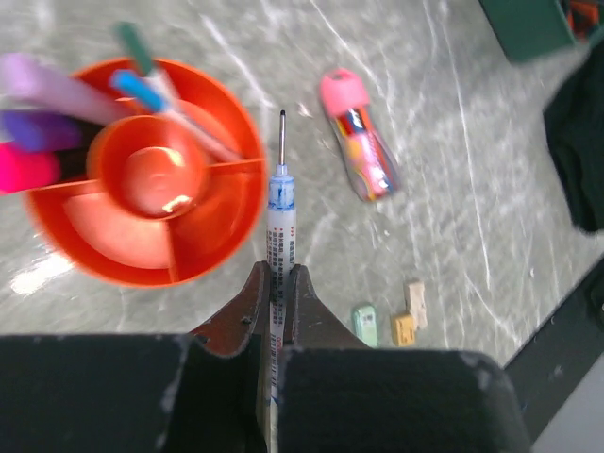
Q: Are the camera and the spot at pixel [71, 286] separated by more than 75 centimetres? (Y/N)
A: N
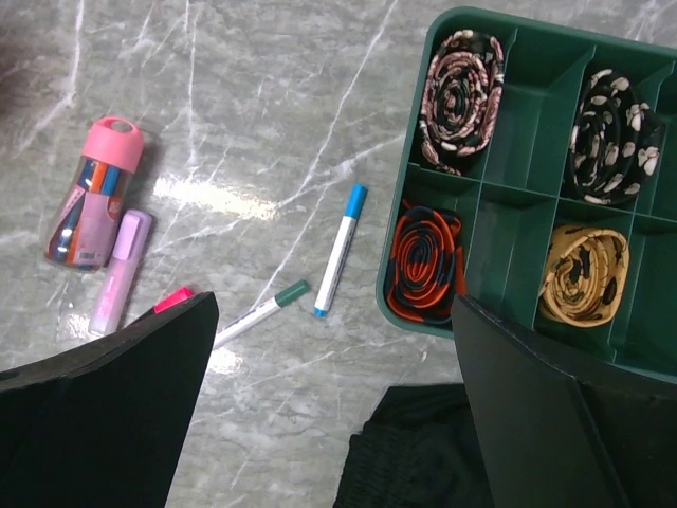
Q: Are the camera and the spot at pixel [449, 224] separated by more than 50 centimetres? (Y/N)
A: N
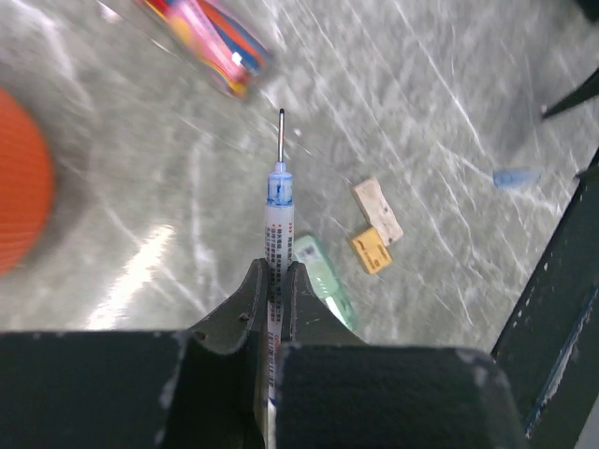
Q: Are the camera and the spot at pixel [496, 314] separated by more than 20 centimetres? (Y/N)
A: Y
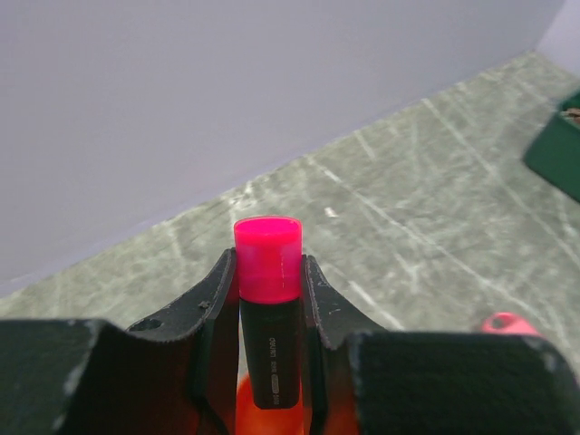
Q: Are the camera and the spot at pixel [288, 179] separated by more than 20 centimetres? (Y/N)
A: Y
